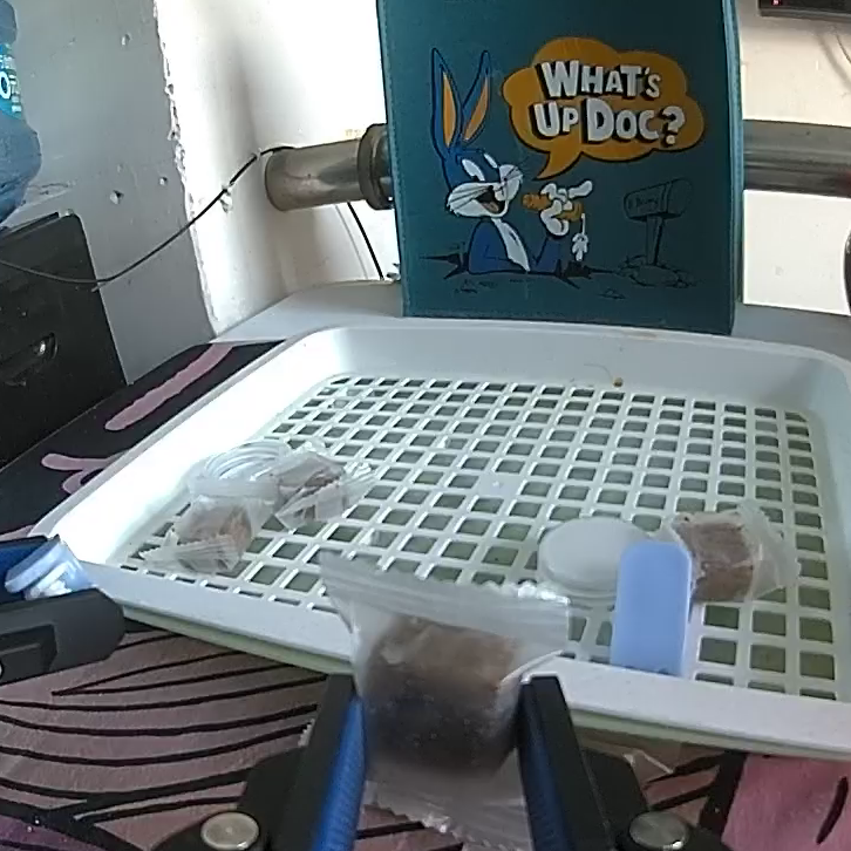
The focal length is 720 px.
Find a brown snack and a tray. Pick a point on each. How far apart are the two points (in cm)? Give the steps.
Brown snack: pixel (436, 687), depth ≈ 11.0 cm
Tray: pixel (495, 433), depth ≈ 33.6 cm
Gap in the image plane ≈ 6.8 cm
Depth gap = 33.6 - 11.0 = 22.6 cm
Distance = √(gap in the image plane² + depth gap²) = √(6.8² + 22.6²) = 23.6 cm
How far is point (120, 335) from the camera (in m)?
0.623
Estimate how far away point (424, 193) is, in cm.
50.7
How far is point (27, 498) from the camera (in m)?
0.354
